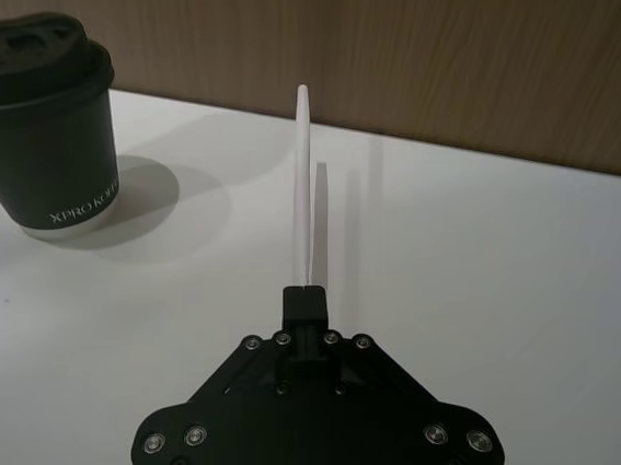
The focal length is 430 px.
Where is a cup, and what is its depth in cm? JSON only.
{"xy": [16, 88], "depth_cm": 18.8}
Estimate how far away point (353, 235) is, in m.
0.269
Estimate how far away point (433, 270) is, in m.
0.250
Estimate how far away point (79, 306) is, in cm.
22.1
